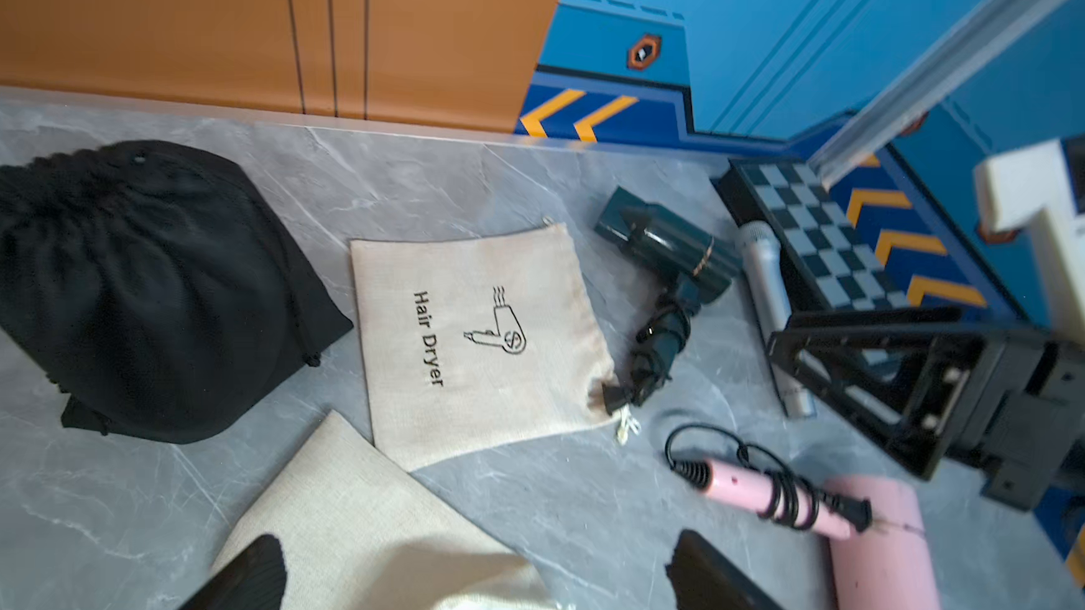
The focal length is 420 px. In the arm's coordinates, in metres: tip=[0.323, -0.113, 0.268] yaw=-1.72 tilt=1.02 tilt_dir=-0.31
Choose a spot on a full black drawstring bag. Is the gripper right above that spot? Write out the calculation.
Full black drawstring bag: at (129, 287)
Spot straight below the gripper: (393, 570)
Offset right in the image ≈ -0.135 m
Offset up in the image ≈ 0.097 m
Image right, in the arm's axes = (cos(yaw), sin(yaw)) = (cos(-1.72), sin(-1.72)) = (-0.149, -0.989)
Image up, in the arm's axes = (-sin(yaw), cos(yaw)) = (0.989, -0.149)
Move = offset right × image right + offset up × image up = -0.135 × (-0.149, -0.989) + 0.097 × (0.989, -0.149) = (0.116, 0.119) m
Target = tip + move = (0.323, -0.113) + (0.116, 0.119) = (0.439, 0.006) m
Length of the move = √(0.116² + 0.119²) = 0.166 m
Lined up (within 0.02 m)? 0.166 ≥ 0.02, so no
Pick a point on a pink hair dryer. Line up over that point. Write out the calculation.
Pink hair dryer: at (878, 552)
Spot straight below the gripper: (393, 570)
Offset right in the image ≈ 0.399 m
Offset up in the image ≈ 0.014 m
Image right, in the arm's axes = (cos(yaw), sin(yaw)) = (cos(-1.72), sin(-1.72)) = (-0.149, -0.989)
Image up, in the arm's axes = (-sin(yaw), cos(yaw)) = (0.989, -0.149)
Move = offset right × image right + offset up × image up = 0.399 × (-0.149, -0.989) + 0.014 × (0.989, -0.149) = (-0.046, -0.397) m
Target = tip + move = (0.323, -0.113) + (-0.046, -0.397) = (0.277, -0.510) m
Length of the move = √((-0.046)² + (-0.397)²) = 0.400 m
Already lined up (within 0.02 m)? 0.400 ≥ 0.02, so no
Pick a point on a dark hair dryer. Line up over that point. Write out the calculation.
Dark hair dryer: at (671, 249)
Spot straight below the gripper: (393, 570)
Offset right in the image ≈ 0.269 m
Offset up in the image ≈ 0.289 m
Image right, in the arm's axes = (cos(yaw), sin(yaw)) = (cos(-1.72), sin(-1.72)) = (-0.149, -0.989)
Image up, in the arm's axes = (-sin(yaw), cos(yaw)) = (0.989, -0.149)
Move = offset right × image right + offset up × image up = 0.269 × (-0.149, -0.989) + 0.289 × (0.989, -0.149) = (0.246, -0.309) m
Target = tip + move = (0.323, -0.113) + (0.246, -0.309) = (0.569, -0.422) m
Length of the move = √(0.246² + (-0.309)²) = 0.395 m
Already lined up (within 0.02 m)? 0.395 ≥ 0.02, so no
